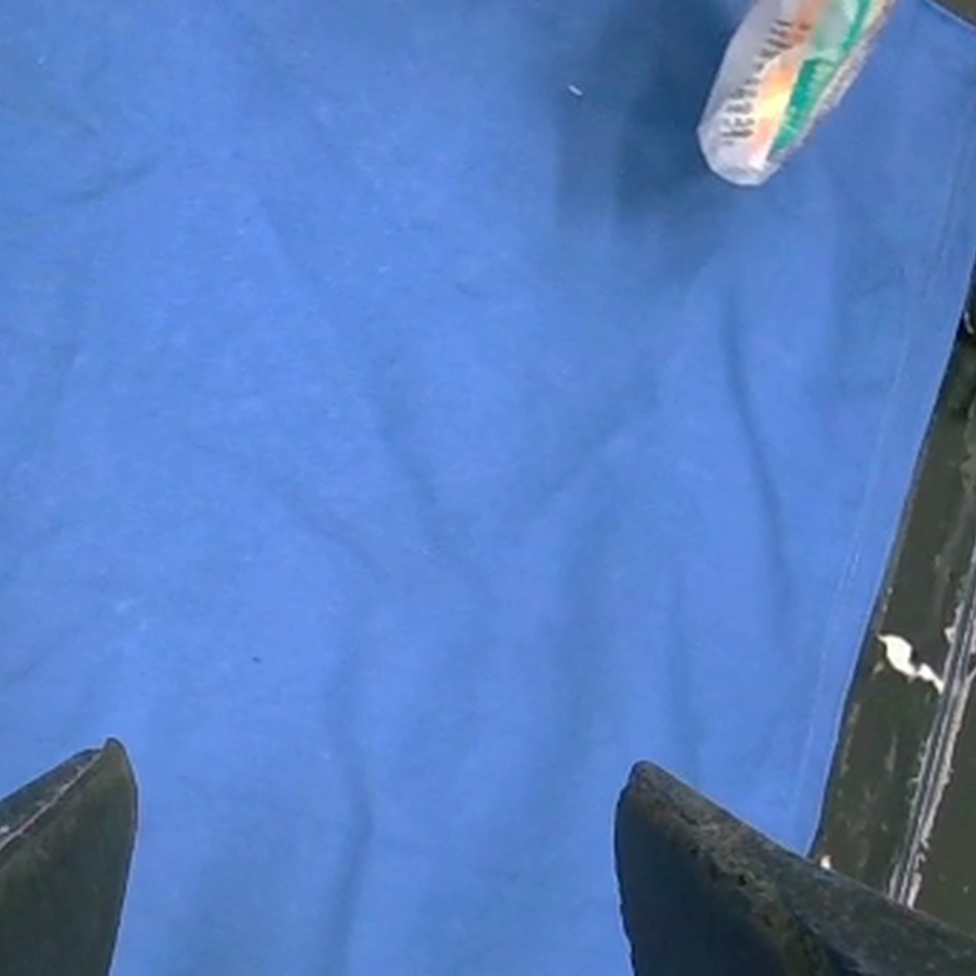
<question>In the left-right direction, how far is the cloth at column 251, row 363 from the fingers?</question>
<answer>0.036 m to the left.</answer>
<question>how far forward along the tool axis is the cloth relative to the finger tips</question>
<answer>Approx. 0.178 m.</answer>
